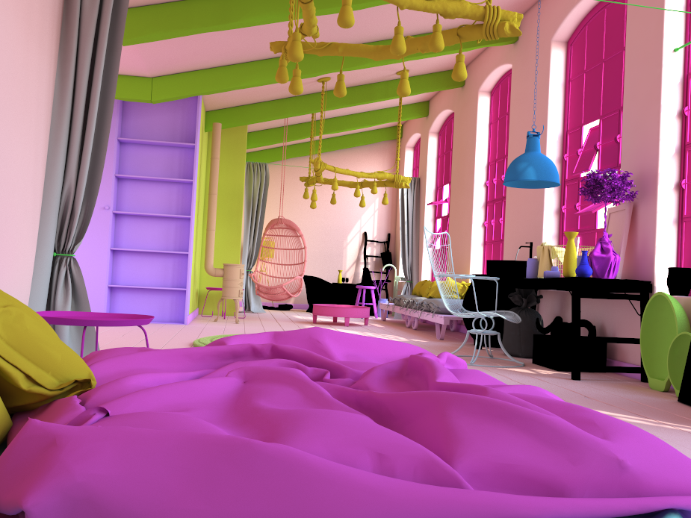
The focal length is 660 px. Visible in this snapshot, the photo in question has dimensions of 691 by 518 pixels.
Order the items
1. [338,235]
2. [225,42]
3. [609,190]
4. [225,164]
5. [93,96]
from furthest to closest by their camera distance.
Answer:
[338,235], [225,164], [225,42], [609,190], [93,96]

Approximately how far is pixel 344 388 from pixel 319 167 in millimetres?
7603

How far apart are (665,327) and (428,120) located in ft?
26.3

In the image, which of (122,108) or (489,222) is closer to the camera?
(122,108)

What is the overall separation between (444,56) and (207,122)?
11.7ft

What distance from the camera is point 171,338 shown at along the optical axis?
6745mm

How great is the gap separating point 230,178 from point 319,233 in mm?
3811

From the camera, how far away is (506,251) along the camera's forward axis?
8445mm

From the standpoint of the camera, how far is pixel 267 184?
12.3 m

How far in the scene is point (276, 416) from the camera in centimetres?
141

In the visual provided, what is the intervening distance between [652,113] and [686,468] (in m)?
4.75

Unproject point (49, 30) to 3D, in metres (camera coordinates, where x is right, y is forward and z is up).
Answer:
(-1.70, 3.78, 1.31)

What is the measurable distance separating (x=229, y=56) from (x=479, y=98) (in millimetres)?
4015

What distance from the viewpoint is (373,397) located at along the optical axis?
5.38 feet

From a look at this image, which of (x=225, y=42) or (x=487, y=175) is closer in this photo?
(x=225, y=42)

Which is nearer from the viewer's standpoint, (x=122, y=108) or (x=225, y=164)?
(x=122, y=108)

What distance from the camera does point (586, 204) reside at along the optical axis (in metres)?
6.92

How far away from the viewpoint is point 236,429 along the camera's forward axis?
143cm

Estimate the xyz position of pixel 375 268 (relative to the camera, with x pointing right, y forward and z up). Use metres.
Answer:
(0.65, 14.45, -0.20)

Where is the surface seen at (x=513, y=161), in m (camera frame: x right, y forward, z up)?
(1.59, 6.30, 0.92)

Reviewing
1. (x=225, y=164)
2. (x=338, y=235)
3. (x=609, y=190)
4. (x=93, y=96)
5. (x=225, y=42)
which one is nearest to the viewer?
(x=93, y=96)

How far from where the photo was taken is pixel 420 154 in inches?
505

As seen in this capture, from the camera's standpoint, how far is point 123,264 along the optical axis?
28.2 feet
